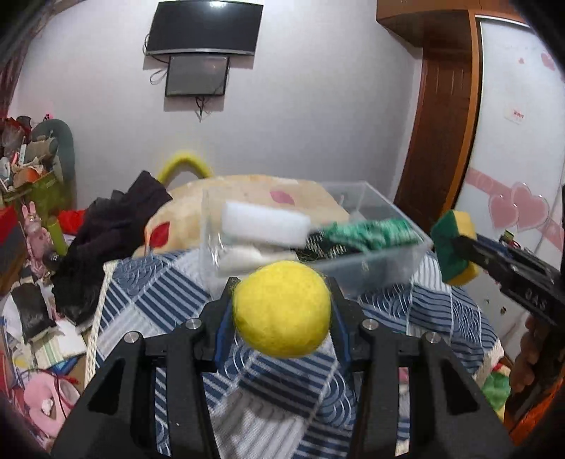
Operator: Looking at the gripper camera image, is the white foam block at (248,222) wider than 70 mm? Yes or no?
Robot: no
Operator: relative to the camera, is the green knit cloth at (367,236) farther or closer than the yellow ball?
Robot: farther
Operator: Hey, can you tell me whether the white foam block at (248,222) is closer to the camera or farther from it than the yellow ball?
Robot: farther
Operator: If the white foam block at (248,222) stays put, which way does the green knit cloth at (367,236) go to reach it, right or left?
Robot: left
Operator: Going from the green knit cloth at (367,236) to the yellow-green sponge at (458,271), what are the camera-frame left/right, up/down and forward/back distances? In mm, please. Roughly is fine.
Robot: right: 58 mm, then down: 28 mm, then back: 87 mm
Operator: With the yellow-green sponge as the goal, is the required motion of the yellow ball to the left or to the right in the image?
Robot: right
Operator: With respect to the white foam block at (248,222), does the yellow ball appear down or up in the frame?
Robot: down
